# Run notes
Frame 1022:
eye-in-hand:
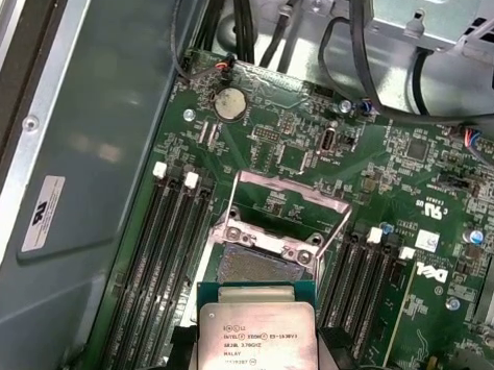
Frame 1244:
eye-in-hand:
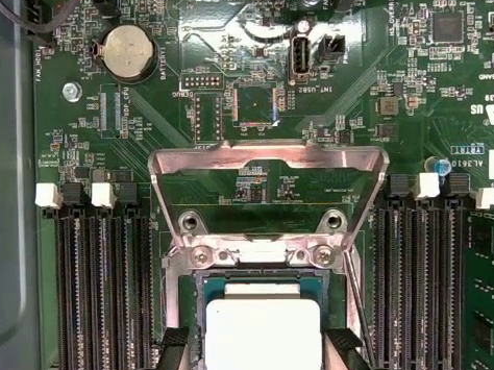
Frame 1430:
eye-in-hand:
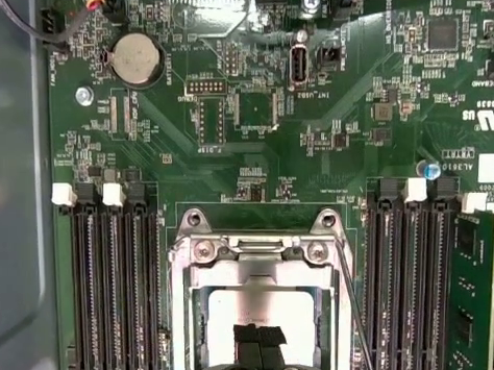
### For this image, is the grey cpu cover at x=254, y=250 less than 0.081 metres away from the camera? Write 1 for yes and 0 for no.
0

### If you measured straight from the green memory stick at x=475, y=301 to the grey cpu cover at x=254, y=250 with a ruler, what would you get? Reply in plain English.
The estimated distance from the grey cpu cover at x=254, y=250 to the green memory stick at x=475, y=301 is 0.082 metres.

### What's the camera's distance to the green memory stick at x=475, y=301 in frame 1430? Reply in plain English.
The green memory stick at x=475, y=301 in frame 1430 appears at a camera distance of 0.150 metres.

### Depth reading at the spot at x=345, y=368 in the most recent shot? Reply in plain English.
The spot at x=345, y=368 in the most recent shot is at a depth of 0.175 metres.

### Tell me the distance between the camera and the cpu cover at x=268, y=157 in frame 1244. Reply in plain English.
The z-distance from the camera to the cpu cover at x=268, y=157 in frame 1244 is 0.159 metres.

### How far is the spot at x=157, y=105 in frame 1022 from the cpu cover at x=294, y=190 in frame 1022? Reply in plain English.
Straight-line distance, the spot at x=157, y=105 in frame 1022 to the cpu cover at x=294, y=190 in frame 1022: 0.102 metres.

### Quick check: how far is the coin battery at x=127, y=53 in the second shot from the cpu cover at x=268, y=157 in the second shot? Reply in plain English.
A straight line from the coin battery at x=127, y=53 in the second shot to the cpu cover at x=268, y=157 in the second shot would be 0.067 metres long.

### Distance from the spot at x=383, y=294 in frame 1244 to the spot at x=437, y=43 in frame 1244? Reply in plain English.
The spot at x=383, y=294 in frame 1244 lies at a distance from the spot at x=437, y=43 in frame 1244 of about 0.099 metres.

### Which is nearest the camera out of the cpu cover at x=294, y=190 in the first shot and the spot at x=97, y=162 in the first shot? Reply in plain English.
Comparing the cpu cover at x=294, y=190 in the first shot with the spot at x=97, y=162 in the first shot, the nearer to the camera is the spot at x=97, y=162 in the first shot.

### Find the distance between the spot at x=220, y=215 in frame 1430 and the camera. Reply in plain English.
The estimated depth of the spot at x=220, y=215 in frame 1430 from the camera is 0.174 metres.

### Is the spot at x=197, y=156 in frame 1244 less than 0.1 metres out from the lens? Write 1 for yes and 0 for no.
0

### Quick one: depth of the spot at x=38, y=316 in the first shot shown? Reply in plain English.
Looking through the camera, the spot at x=38, y=316 in the first shot shown is about 0.186 metres away.

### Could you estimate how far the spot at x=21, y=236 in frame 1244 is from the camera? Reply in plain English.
Measured from the camera, the spot at x=21, y=236 in frame 1244 is 0.156 metres away.

